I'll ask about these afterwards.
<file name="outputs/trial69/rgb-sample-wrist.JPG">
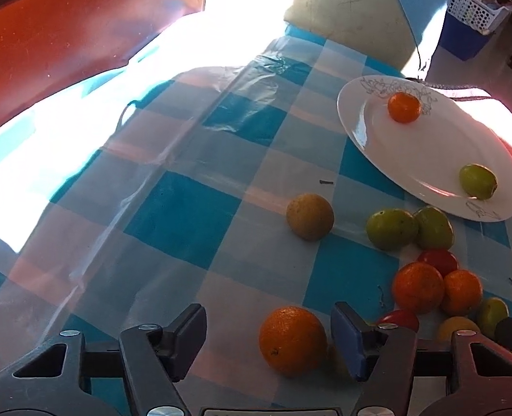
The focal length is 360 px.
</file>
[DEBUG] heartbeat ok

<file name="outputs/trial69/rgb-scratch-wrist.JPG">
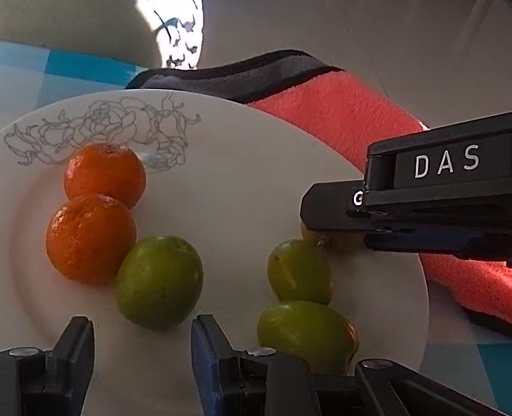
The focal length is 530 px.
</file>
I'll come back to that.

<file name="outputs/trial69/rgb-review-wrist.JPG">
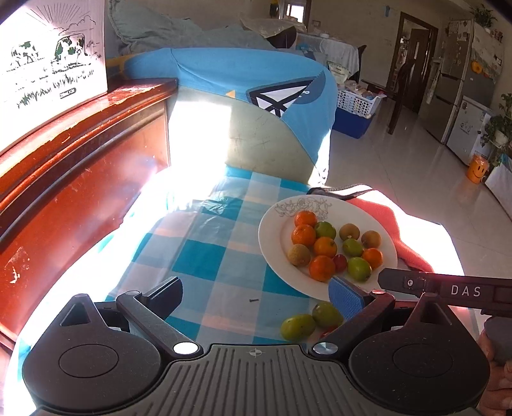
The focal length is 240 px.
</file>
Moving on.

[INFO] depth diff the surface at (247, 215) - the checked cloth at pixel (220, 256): 7 centimetres.
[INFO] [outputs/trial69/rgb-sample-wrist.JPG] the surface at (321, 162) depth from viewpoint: 27 centimetres.
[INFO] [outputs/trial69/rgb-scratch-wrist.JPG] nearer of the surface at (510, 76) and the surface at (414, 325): The surface at (414, 325).
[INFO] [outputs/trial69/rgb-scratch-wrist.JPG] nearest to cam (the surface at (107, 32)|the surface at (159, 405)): The surface at (159, 405).
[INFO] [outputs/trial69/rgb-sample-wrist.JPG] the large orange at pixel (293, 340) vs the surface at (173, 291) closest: The large orange at pixel (293, 340).
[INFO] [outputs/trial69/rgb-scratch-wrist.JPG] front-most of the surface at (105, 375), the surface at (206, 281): The surface at (105, 375).
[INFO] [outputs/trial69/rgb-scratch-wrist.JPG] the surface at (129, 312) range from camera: 17 centimetres.
